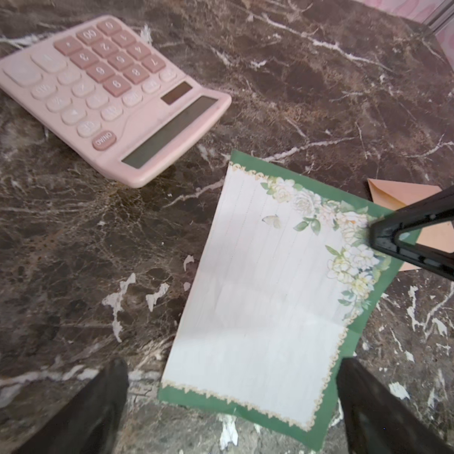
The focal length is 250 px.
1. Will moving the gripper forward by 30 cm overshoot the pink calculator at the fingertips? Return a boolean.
true
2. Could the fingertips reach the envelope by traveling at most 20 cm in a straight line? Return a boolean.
false
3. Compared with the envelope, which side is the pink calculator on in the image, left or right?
left
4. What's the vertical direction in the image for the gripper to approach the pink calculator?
up
